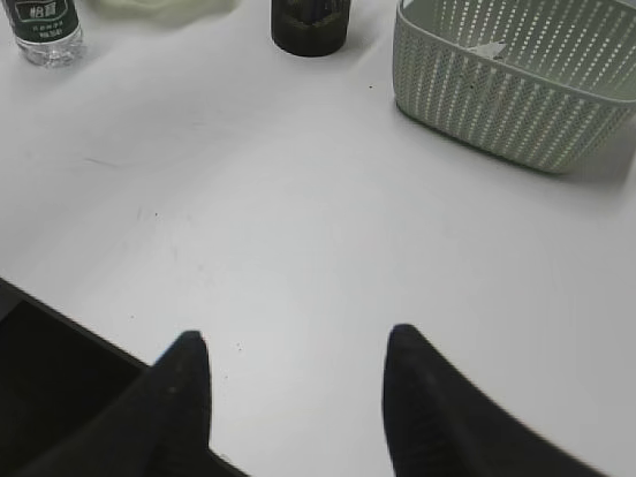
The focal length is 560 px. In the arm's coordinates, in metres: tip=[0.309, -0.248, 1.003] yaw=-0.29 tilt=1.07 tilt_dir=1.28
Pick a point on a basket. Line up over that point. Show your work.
Basket: pixel (531, 81)
Spot straight below the gripper: below the picture
Error right in the picture: about 0.171 m
Error up in the picture: about 0.289 m
Picture right, in the arm's axes = (cos(yaw), sin(yaw)) = (cos(-0.29), sin(-0.29)) = (0.958, -0.286)
Picture up, in the arm's axes = (-sin(yaw), cos(yaw)) = (0.286, 0.958)
Move = error right * picture right + error up * picture up = 0.171 * (0.958, -0.286) + 0.289 * (0.286, 0.958) = (0.246, 0.228) m
New position = tip + move = (0.309, -0.248) + (0.246, 0.228) = (0.555, -0.020) m
Distance to move = sqrt(0.246^2 + 0.228^2) = 0.335 m
Lined up before moving (within 0.02 m)? 0.335 >= 0.02, so no
